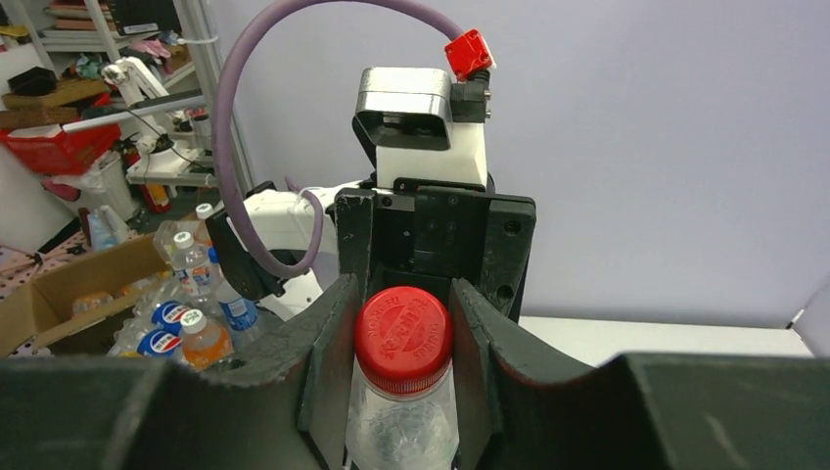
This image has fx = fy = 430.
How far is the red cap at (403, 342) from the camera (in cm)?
12.7
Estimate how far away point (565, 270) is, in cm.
79.9
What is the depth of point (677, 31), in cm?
53.4
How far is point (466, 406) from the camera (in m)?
0.101
